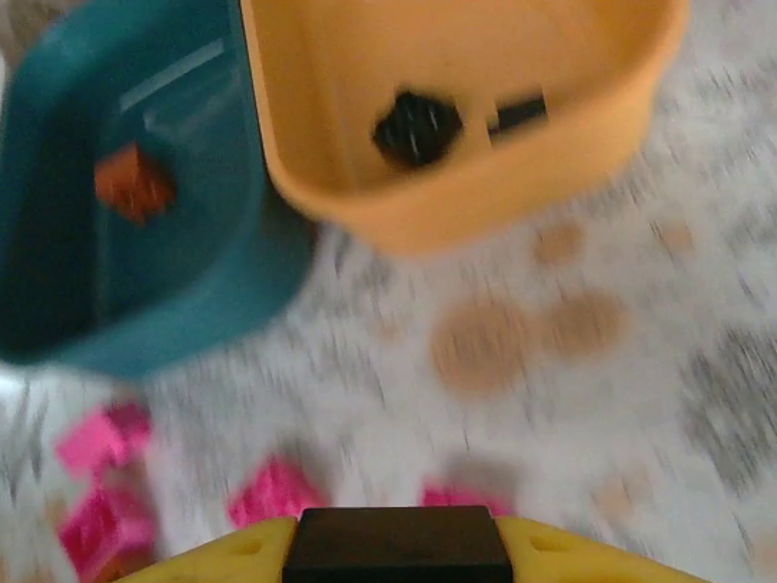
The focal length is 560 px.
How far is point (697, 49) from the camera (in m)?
0.24
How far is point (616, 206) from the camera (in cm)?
23.4
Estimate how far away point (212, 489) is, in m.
0.26
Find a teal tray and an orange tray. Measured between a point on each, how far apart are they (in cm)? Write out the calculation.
Teal tray: pixel (90, 291), depth ≈ 32.7 cm
Orange tray: pixel (332, 55), depth ≈ 32.6 cm
Gap across the image ≈ 19.9 cm
Depth gap = 32.7 - 32.6 = 0.1 cm
Total distance = sqrt(gap across the image^2 + depth gap^2) = sqrt(19.9^2 + 0.1^2) = 19.9 cm
